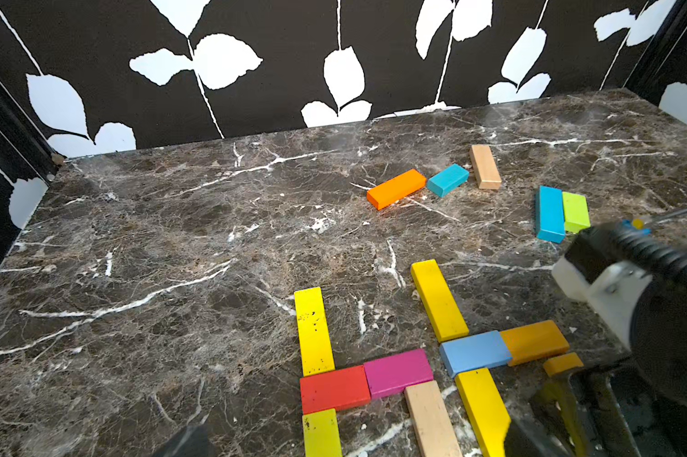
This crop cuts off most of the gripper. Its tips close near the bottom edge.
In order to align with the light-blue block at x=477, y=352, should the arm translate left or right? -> right
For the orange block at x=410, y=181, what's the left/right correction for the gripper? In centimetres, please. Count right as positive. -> 8.6
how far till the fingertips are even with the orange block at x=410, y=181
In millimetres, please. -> 390
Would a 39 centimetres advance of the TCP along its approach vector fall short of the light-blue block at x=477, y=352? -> Nope.
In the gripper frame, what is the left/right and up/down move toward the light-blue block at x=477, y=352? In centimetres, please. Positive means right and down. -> 11.9, 11.7
